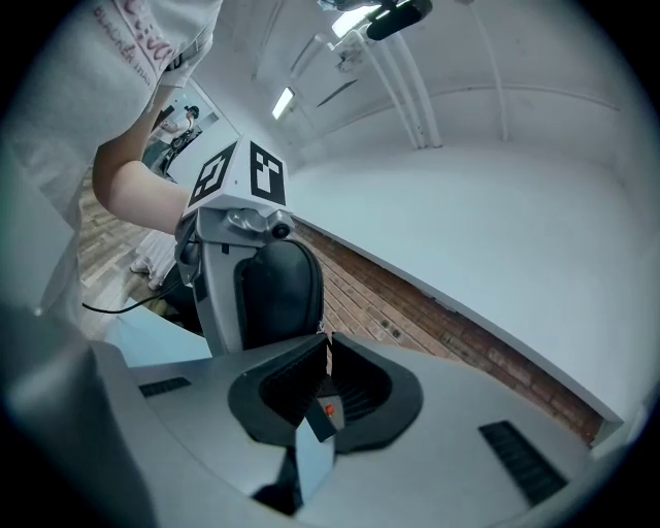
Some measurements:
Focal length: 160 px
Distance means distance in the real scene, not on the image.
spatial distance the point at (394, 274) to the point at (340, 382) - 85cm
distant one of the point at (323, 137), the point at (202, 253) - The point at (323, 137)
viewer distance to the point at (415, 167) - 124cm
the point at (394, 274) distance from lens - 84cm
